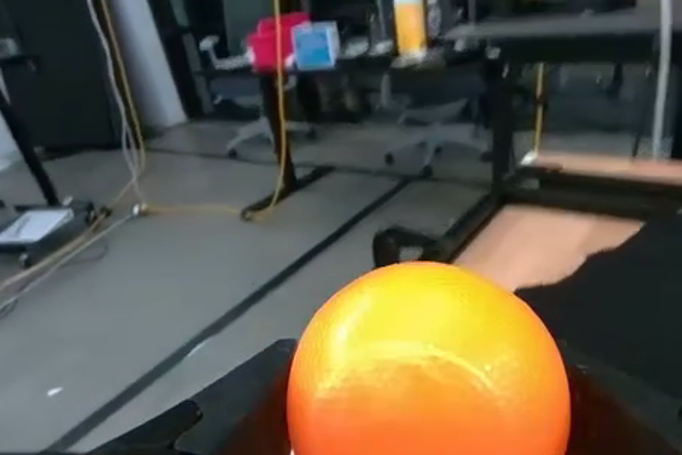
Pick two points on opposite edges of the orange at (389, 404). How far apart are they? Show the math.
True size ≈ 4.7 cm
Opposite edges: (288, 404), (569, 404)
Size in the image = 569 − 288 = 281 px
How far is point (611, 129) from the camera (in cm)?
272.7
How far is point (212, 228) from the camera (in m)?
2.58
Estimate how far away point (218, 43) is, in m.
3.71
